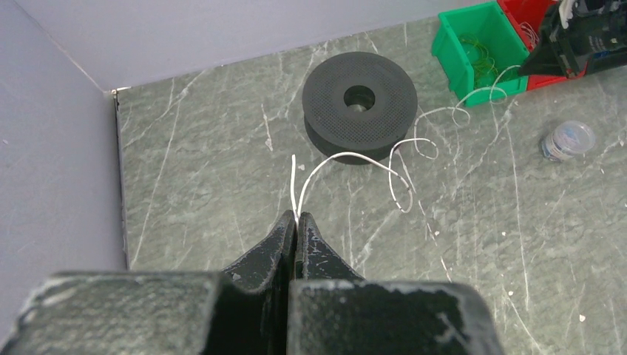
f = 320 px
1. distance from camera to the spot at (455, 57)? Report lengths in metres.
Approximately 0.587 m
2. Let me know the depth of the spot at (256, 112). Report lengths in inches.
Approximately 24.7 in
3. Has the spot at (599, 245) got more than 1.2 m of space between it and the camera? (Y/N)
N
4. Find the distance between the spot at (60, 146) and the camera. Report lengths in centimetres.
Approximately 48.5 cm
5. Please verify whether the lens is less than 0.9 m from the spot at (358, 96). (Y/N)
Y
